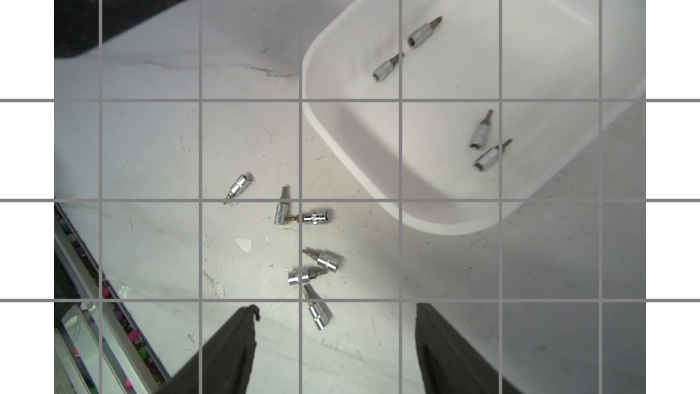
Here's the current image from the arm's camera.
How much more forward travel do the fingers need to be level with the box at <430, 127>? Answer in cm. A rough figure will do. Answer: 14
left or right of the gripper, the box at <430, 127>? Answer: right
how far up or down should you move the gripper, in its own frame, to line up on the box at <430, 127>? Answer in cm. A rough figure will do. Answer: 4 up
